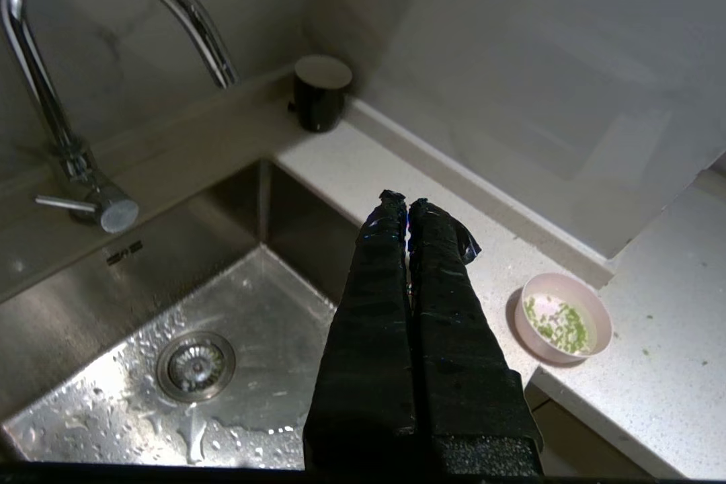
To bring the round sink drain to the middle of the view, should the viewport pan left or right? left
If you pull the round sink drain toward the centre of the photo, on which side of it are you, left or right? right
